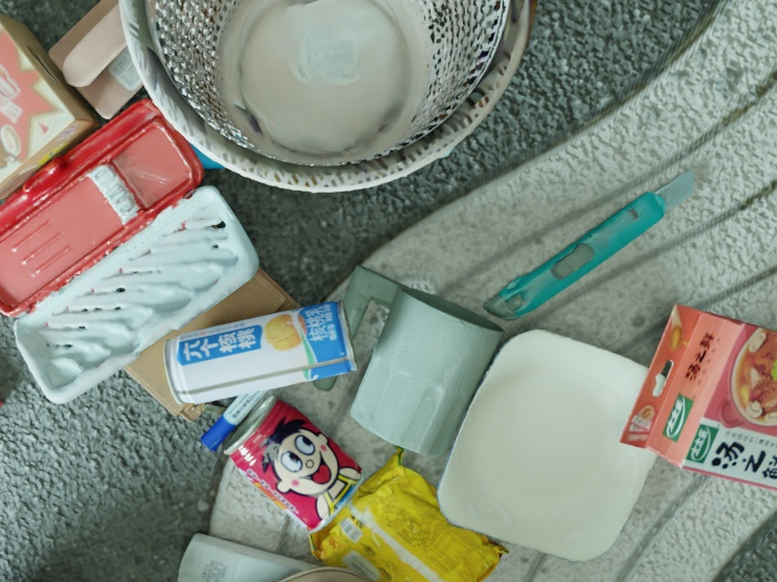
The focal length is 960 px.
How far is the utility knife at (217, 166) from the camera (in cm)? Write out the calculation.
Edge pixels: (195, 154), (448, 156)
True size across the line of sight ≈ 18.9 cm
Apparent size = √((448 − 195)² + (156 − 154)²) = 253 px
Depth = focal length × true size ÷ apparent size = 960 × 18.9 ÷ 253 = 71.7 cm
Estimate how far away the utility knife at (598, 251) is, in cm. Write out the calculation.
Edge pixels: (493, 315), (694, 182)
True size across the line of sight ≈ 18.0 cm
Apparent size = √((694 − 493)² + (315 − 182)²) = 241 px
Depth = focal length × true size ÷ apparent size = 960 × 18.0 ÷ 241 = 71.7 cm
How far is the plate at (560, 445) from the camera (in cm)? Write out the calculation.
Edge pixels: (592, 345), (517, 545)
True size across the line of sight ≈ 16.2 cm
Apparent size = √((592 − 517)² + (545 − 345)²) = 214 px
Depth = focal length × true size ÷ apparent size = 960 × 16.2 ÷ 214 = 72.7 cm
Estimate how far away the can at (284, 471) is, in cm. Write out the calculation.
Edge pixels: (245, 420), (341, 504)
True size across the line of sight ≈ 9.9 cm
Apparent size = √((341 − 245)² + (504 − 420)²) = 128 px
Depth = focal length × true size ÷ apparent size = 960 × 9.9 ÷ 128 = 74.2 cm
